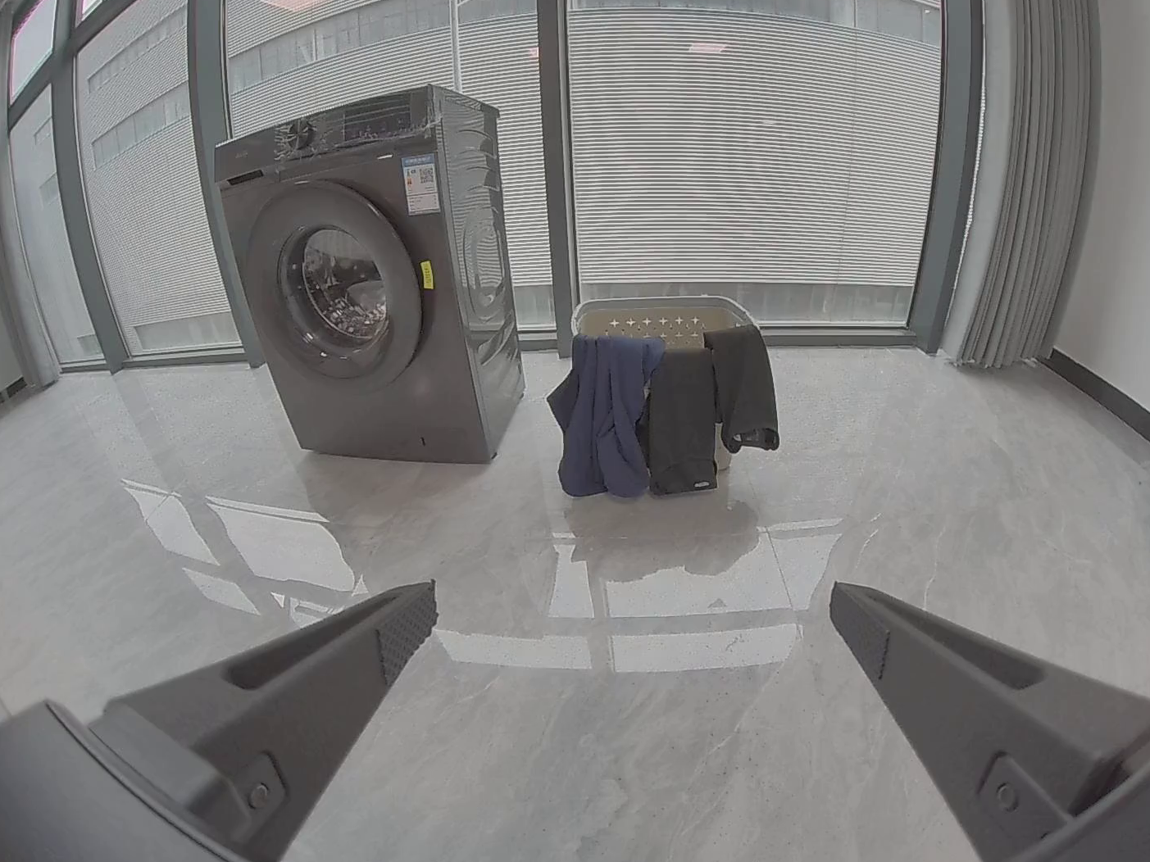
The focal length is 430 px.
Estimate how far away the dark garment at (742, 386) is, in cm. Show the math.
True size ≈ 23.1 cm
Edge pixels: (732, 329), (754, 447)
Apparent size = sqrt((754 - 732)^2 + (447 - 329)^2) = 120 px
Distance from the camera = focal length * true size / apparent size = 430 * 23.1 / 120 = 82.8 cm
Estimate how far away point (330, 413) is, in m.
0.950
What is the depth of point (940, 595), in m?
0.609
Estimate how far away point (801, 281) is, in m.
1.588
